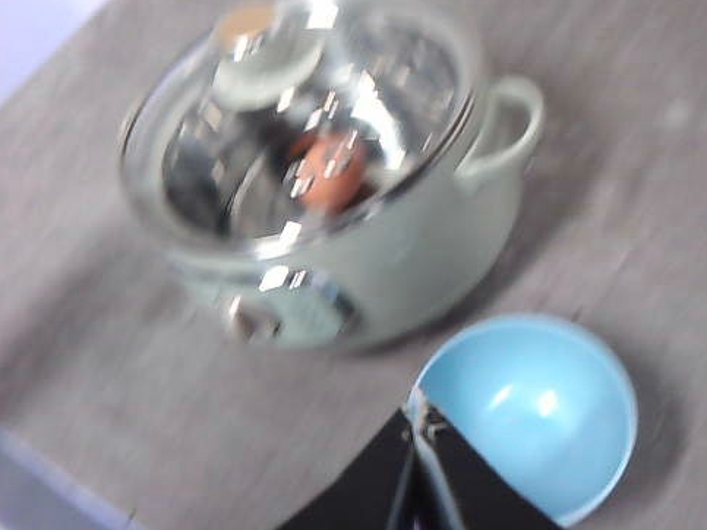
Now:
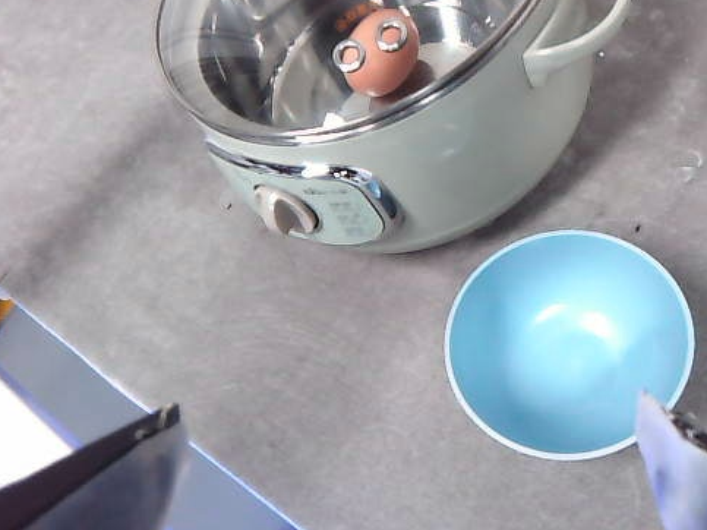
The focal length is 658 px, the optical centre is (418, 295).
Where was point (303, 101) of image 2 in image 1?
[260, 220]
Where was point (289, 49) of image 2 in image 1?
[244, 176]
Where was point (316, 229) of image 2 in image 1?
[277, 332]
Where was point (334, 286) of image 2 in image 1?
[297, 388]
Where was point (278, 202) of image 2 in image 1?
[240, 310]
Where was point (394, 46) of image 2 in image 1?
[339, 169]
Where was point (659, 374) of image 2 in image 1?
[607, 447]
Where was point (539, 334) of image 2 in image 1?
[494, 417]
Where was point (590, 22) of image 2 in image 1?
[511, 140]
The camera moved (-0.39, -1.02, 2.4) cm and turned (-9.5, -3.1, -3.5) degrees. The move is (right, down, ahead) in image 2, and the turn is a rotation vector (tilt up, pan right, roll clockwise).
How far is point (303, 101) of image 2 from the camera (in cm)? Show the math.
Match in image 1: (260, 220)
Lens distortion: small
Without the rotation = (260, 220) rotated by (9.5, 3.1, 3.5) degrees = (301, 99)
Disparity in x = 301 - 303 = -2 px, too small to triangulate
Depth by eye ≈ 44.4 cm
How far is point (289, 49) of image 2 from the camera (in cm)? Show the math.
Match in image 1: (244, 176)
Lens distortion: small
Without the rotation = (244, 176) rotated by (9.5, 3.1, 3.5) degrees = (286, 51)
Disparity in x = 286 - 289 = -3 px, too small to triangulate
Depth by eye ≈ 43.6 cm
